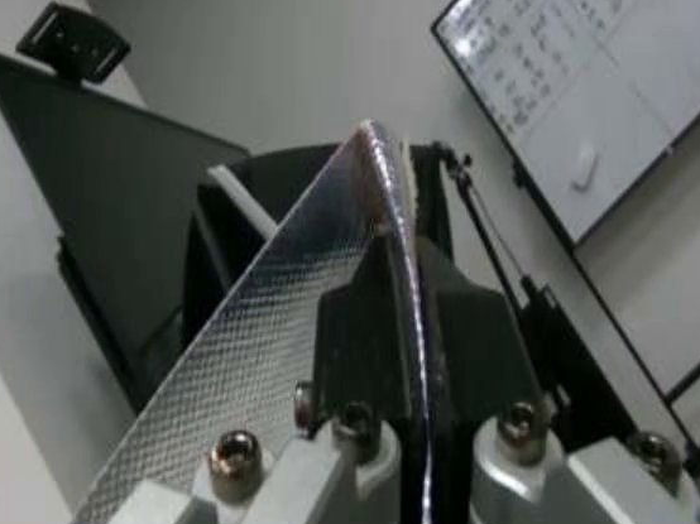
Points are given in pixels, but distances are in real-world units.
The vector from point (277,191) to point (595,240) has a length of 1.86 m.
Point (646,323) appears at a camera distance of 2.67 m.
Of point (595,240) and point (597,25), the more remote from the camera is point (595,240).
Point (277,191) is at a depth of 1.29 m.
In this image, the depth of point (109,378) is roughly 1.05 m.
